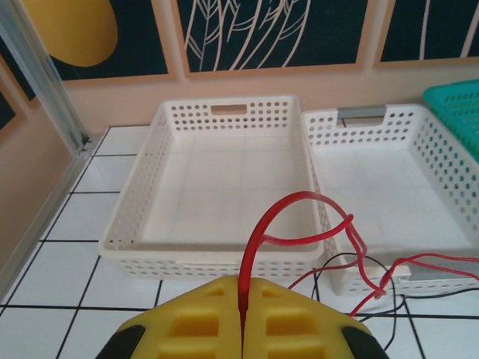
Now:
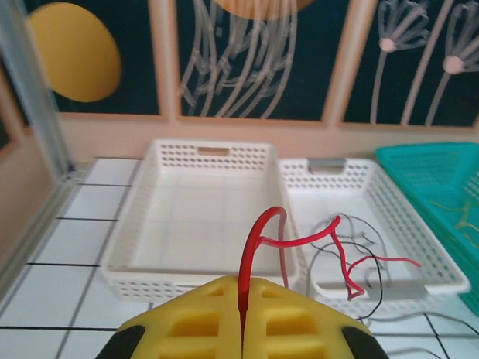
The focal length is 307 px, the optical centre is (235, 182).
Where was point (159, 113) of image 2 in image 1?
[166, 71]
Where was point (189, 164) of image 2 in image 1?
[203, 126]
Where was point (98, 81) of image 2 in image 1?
[96, 41]
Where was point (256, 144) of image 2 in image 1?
[277, 97]
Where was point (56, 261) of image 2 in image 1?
[68, 238]
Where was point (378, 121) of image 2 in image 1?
[426, 56]
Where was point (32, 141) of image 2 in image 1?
[39, 114]
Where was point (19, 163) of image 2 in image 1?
[28, 138]
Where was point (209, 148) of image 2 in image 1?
[224, 107]
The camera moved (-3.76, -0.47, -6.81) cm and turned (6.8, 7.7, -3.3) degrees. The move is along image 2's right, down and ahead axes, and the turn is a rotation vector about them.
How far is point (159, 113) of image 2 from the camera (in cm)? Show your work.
Match in image 1: (166, 71)
Lens distortion: small
Corrected for the turn = (166, 71) rotated by (-6.8, -7.7, 3.3) degrees = (130, 102)
Parallax in x = 130 - 159 = -29 px
Pixels from centre = 130 - 235 = -105 px
Depth = (focal length * move right - pixels from centre * move ahead) / parallax = (307 * (-3.76) - (-105) * (-6.81)) / (-29) = (-1154.32 - 715.05) / (-29) = -1869.37 / (-29) = 64.5 cm
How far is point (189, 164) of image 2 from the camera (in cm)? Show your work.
Match in image 1: (203, 126)
Lens distortion: small
Corrected for the turn = (203, 126) rotated by (-6.8, -7.7, 3.3) degrees = (164, 159)
Parallax in x = 164 - 189 = -25 px
Pixels from centre = 164 - 235 = -71 px
Depth = (focal length * move right - pixels from centre * move ahead) / parallax = (307 * (-3.76) - (-71) * (-6.81)) / (-25) = (-1154.32 - 483.51) / (-25) = -1637.83 / (-25) = 65.5 cm
